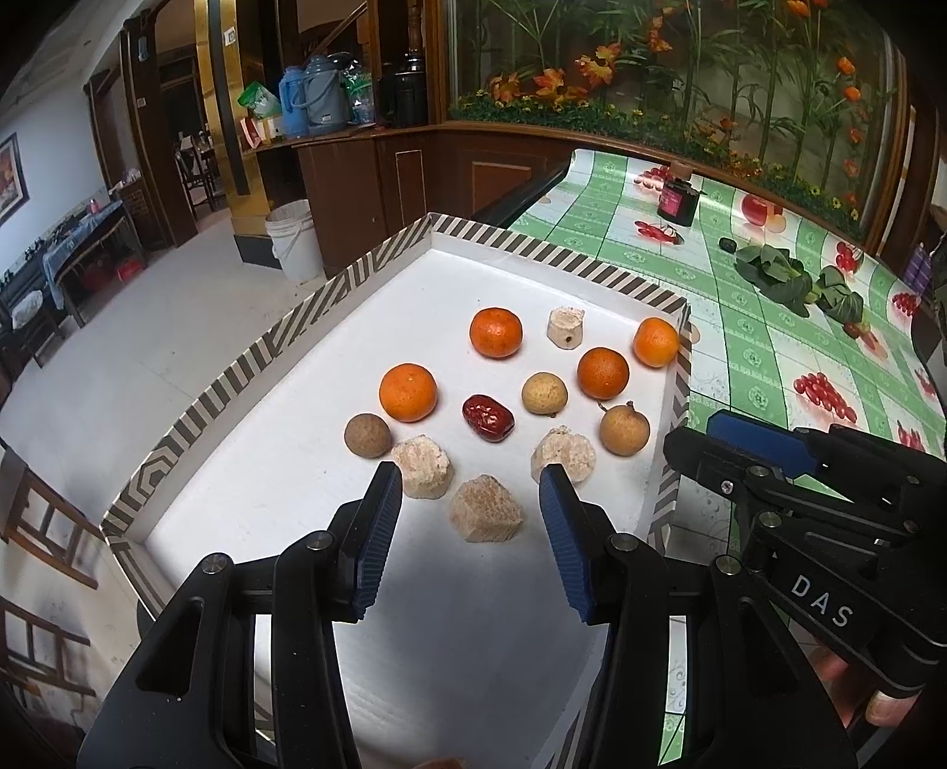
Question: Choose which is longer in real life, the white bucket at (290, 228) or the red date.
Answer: white bucket

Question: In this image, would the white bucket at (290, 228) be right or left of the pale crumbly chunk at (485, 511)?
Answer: left

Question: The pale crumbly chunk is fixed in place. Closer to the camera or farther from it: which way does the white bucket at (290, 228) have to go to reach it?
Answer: closer

